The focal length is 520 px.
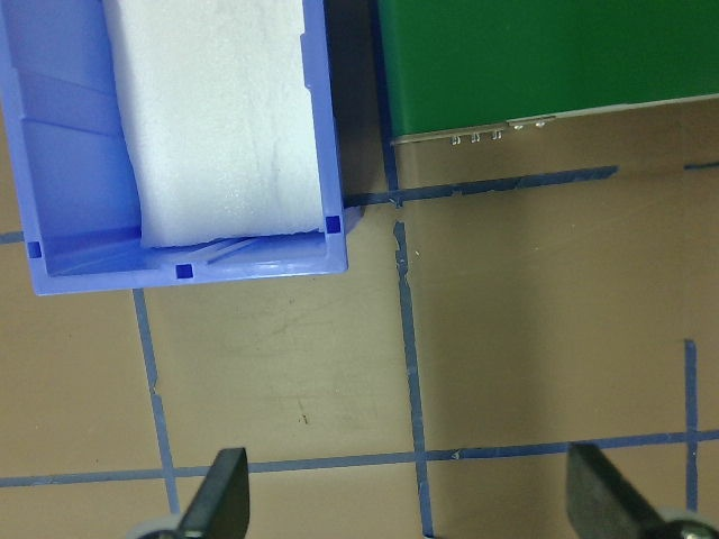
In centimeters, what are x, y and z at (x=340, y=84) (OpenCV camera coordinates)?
(-1.8, -15.5, 43.1)

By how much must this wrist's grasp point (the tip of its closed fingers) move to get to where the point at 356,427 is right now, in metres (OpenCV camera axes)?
(-0.018, 0.086, 0.320)

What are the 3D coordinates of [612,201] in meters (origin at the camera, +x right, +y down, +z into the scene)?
(0.208, -0.058, 0.433)

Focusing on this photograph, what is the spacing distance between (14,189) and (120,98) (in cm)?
14.6

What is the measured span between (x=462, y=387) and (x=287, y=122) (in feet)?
0.894

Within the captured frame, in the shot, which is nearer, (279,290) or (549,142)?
(549,142)

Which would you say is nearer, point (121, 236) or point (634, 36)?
point (634, 36)

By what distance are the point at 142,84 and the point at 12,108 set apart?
0.113 metres

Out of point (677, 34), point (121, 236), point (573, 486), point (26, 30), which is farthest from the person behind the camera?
point (121, 236)

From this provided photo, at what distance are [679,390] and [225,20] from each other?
0.487 meters

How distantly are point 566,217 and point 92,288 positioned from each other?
0.363 metres

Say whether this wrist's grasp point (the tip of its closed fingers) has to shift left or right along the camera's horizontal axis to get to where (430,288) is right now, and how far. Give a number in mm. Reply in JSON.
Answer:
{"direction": "right", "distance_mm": 47}

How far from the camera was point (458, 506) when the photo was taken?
19.15 inches

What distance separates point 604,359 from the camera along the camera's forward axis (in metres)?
0.455

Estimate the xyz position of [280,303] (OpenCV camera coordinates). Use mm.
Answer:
(-73, 29, 465)

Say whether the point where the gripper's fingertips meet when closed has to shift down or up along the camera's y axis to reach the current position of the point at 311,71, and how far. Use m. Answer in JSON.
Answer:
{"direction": "up", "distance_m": 0.172}

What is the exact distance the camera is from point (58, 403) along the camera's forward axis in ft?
1.624

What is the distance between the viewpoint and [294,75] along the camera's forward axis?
40.0 cm

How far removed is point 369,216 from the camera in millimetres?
447

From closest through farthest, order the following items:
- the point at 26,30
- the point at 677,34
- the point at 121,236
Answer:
1. the point at 26,30
2. the point at 677,34
3. the point at 121,236

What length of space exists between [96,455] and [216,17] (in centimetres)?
41.2

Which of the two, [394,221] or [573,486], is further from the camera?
[394,221]

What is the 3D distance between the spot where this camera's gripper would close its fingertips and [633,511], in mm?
68

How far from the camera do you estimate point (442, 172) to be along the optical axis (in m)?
0.438

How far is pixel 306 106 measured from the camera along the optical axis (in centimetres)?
40.3

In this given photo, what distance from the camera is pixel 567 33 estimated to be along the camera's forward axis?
0.349 meters

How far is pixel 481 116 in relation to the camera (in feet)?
1.181
